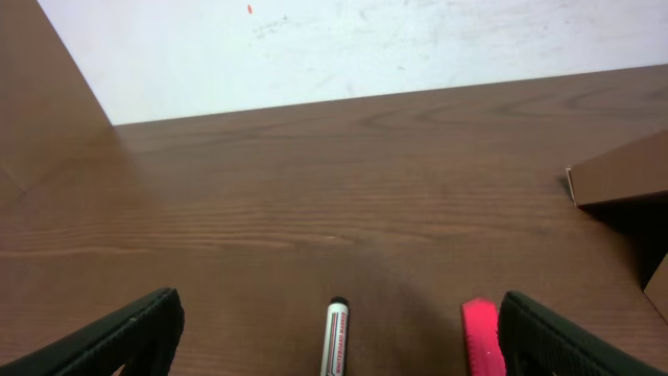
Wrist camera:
Query: The surface at column 206, row 185 and the surface at column 535, row 83: distance, in mm? Just the number.
Result: 524
Query: How far into the scene is the surface at column 206, row 185, counting from the camera, in mm? Just the number.
Result: 450
Query: what is distance of the surface at column 216, row 320 to the camera
Give it in mm. Just the number.
Result: 283
